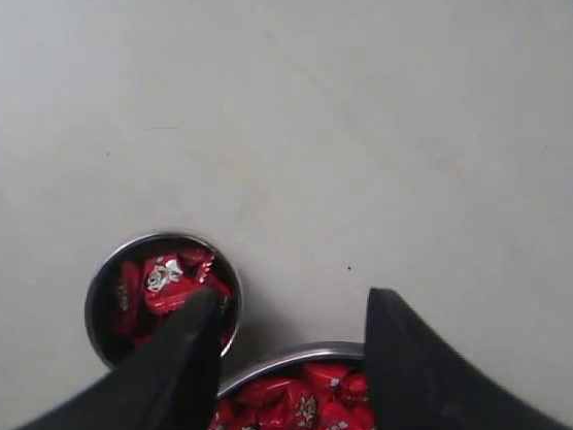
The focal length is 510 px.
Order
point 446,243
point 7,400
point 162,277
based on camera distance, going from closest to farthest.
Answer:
point 162,277 < point 7,400 < point 446,243

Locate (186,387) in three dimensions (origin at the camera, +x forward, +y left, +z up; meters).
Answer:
(0.085, 0.016, -0.028)

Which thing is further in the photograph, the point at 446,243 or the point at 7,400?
the point at 446,243

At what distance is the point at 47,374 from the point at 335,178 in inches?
7.95

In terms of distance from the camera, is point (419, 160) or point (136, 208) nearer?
point (136, 208)

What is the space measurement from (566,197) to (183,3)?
295 mm

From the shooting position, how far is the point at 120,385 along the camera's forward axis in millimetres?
78

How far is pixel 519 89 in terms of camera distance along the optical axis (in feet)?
1.188

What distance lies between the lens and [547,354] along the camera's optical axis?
0.349 meters

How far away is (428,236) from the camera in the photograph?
33.9cm

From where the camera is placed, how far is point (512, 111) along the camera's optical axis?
0.359 meters

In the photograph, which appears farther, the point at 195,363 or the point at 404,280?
the point at 404,280

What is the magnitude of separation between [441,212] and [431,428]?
0.929 feet

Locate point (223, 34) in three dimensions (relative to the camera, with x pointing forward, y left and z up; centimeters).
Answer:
(32.3, 4.1, 11.6)

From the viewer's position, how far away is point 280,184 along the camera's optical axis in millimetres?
323

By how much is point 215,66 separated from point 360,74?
0.096m

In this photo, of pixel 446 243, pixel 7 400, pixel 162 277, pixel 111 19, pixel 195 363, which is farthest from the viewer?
pixel 446 243

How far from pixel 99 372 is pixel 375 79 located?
0.249 metres

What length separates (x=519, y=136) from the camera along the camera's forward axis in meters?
0.359

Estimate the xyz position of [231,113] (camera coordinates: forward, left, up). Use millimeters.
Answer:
(320, 35, 64)

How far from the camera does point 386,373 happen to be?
0.100 meters

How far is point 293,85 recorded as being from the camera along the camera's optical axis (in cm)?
32.9

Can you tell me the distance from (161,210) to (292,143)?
92 mm
